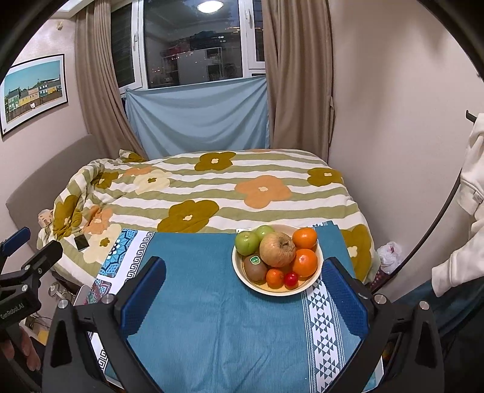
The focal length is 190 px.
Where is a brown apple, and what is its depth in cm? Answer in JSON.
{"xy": [276, 249], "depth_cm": 33.3}
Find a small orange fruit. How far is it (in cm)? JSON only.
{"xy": [274, 278], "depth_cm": 34.2}
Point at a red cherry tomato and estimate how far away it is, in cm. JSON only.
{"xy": [291, 278], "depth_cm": 34.0}
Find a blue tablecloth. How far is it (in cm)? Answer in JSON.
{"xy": [196, 303], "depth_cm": 33.9}
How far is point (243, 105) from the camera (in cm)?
140.5
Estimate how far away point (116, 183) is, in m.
1.06
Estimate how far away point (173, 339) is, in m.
0.27
